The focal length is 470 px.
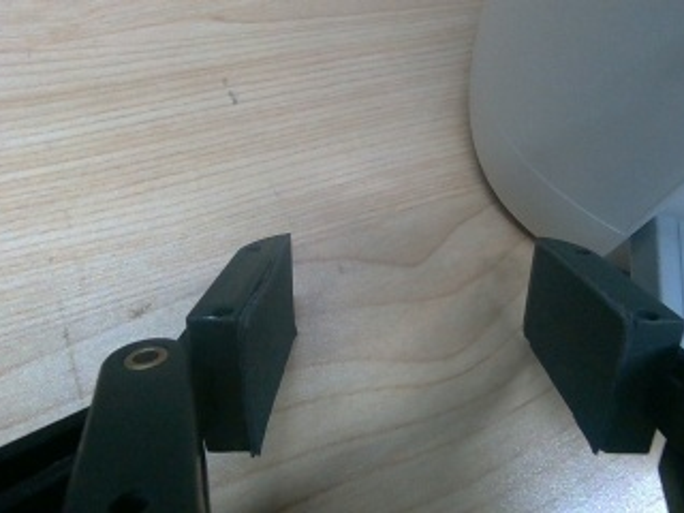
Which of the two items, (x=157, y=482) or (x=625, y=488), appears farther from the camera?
(x=625, y=488)

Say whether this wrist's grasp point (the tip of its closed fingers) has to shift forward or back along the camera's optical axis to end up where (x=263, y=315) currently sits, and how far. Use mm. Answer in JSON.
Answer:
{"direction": "back", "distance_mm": 38}

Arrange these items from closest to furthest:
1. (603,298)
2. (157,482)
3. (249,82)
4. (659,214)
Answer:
1. (157,482)
2. (603,298)
3. (659,214)
4. (249,82)

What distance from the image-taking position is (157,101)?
140 mm

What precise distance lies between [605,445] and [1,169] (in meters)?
0.15

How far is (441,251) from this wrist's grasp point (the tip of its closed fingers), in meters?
0.01

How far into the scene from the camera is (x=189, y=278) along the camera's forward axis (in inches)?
4.46

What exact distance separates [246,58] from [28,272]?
8.9 centimetres

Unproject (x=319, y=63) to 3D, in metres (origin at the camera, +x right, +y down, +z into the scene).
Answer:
(-0.007, -0.063, 0.152)

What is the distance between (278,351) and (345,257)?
4.1 centimetres

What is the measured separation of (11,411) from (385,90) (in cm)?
12.7

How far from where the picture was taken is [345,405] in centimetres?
10.1

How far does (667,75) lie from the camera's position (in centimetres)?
7.5

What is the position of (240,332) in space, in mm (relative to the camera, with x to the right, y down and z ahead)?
(-14, 11, 66)

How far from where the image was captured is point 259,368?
73 millimetres

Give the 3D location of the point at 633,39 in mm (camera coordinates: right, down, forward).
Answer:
(51, -38, 78)

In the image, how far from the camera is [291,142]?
0.444 feet

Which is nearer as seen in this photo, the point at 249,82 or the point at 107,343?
the point at 107,343

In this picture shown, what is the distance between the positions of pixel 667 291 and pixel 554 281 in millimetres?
23

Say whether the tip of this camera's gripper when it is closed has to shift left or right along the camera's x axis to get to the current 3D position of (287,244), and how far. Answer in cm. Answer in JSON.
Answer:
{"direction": "left", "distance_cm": 2.7}

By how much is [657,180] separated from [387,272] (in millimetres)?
61

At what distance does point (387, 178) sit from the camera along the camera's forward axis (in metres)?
0.13

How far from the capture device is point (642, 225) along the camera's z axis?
0.307 feet

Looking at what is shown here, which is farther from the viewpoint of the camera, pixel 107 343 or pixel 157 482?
pixel 107 343

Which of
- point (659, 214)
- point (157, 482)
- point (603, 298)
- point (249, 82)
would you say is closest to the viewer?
point (157, 482)

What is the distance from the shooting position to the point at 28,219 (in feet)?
0.39

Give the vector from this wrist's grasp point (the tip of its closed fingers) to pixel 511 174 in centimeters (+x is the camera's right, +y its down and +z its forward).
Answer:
(2.7, -2.9, 0.3)
